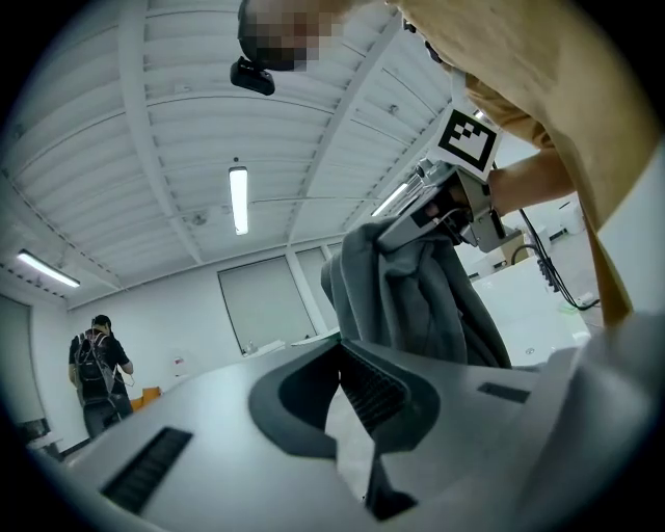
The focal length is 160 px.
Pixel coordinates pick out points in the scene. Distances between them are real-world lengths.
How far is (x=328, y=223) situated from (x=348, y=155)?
6.320 ft

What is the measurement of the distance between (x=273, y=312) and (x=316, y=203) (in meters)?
2.402

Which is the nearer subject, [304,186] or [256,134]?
[256,134]

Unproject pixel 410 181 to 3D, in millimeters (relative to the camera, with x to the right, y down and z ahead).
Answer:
(1720, -1923, 3176)

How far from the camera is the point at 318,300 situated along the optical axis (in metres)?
3.645

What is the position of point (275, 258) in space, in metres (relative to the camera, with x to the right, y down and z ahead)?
(-1.434, -0.154, 3.598)

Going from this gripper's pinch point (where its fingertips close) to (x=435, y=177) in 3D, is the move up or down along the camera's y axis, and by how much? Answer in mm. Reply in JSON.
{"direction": "up", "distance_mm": 157}

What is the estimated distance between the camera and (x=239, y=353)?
2.473 meters

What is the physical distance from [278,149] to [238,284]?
268.6 centimetres

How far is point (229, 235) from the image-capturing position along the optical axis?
2.529 meters

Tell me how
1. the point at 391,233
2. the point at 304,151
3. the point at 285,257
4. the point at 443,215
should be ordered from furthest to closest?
the point at 285,257 → the point at 304,151 → the point at 391,233 → the point at 443,215

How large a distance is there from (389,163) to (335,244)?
8.409 feet

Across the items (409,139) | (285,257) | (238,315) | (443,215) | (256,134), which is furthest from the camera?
(285,257)

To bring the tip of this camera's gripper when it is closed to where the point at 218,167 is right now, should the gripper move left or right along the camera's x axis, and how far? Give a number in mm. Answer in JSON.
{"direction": "left", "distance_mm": 1354}

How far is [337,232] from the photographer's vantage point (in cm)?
431.4

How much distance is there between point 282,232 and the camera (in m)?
3.297

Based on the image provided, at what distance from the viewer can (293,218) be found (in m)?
2.927

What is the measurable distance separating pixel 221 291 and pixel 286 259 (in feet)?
5.262

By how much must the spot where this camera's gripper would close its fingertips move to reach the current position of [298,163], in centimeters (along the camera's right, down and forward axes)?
(-52.0, -143.8, 179.6)

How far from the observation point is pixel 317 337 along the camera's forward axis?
115.34 inches

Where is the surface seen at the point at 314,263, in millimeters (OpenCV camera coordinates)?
(-559, -32, 3991)

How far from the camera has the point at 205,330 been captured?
7.665 ft

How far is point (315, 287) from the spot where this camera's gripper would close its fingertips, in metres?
3.703

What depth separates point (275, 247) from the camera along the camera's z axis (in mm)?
3644

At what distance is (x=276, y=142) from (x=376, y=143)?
151.4cm

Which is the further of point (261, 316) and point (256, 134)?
point (261, 316)

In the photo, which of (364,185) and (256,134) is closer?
(256,134)
